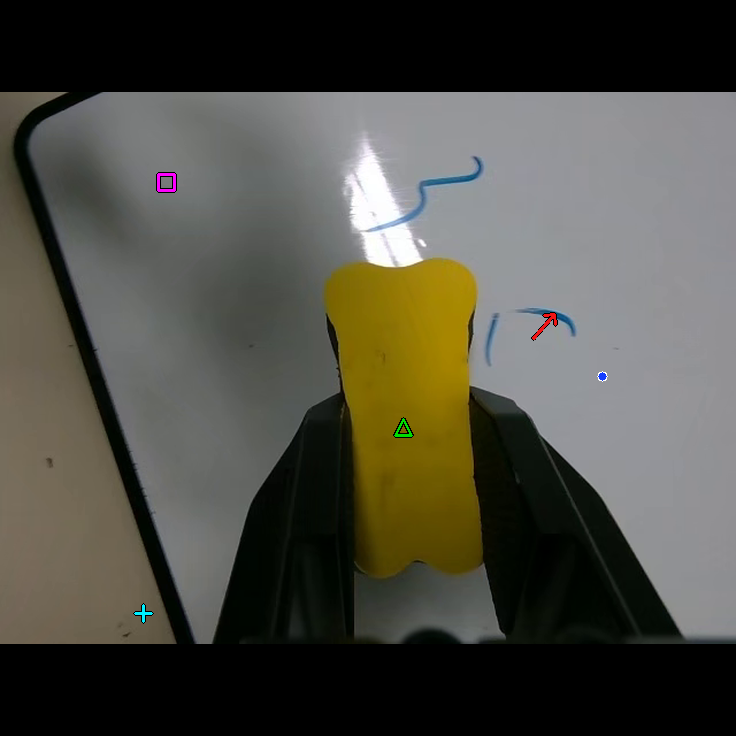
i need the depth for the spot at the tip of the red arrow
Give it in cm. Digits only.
12.8

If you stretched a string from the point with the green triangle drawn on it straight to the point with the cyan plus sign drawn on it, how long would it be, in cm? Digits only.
9.3

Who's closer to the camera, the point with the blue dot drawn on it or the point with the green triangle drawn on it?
point with the green triangle drawn on it

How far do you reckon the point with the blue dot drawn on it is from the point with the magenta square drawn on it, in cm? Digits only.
14.0

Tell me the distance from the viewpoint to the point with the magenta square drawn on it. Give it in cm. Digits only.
13.8

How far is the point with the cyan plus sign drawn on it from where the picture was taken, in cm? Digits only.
12.1

